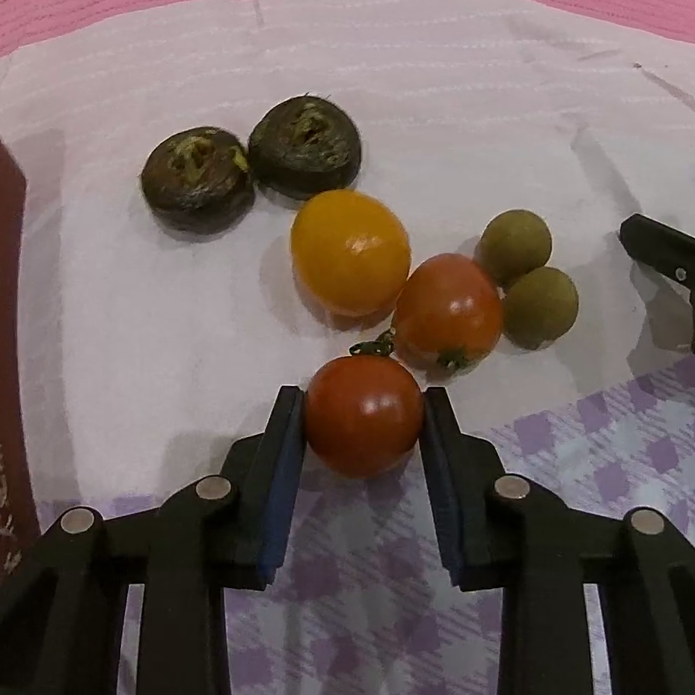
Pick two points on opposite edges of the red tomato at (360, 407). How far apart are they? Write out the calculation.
True size ≈ 3.1 cm
Edge pixels: (335, 358), (391, 468)
Apparent size = √((391 − 335)² + (468 − 358)²) = 123 px
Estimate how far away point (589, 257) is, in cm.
17.0
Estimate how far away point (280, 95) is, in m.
0.19
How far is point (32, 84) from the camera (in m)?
0.18
